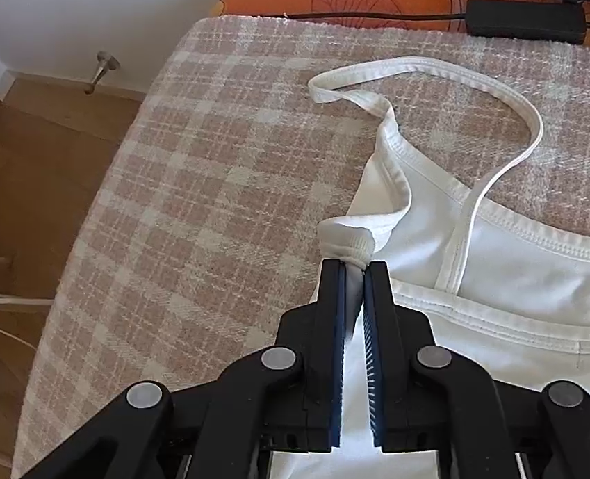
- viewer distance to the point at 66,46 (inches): 28
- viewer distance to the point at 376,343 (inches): 4
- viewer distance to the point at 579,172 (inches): 6
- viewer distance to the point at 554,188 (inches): 6
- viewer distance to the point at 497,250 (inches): 6
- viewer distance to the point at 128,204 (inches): 10
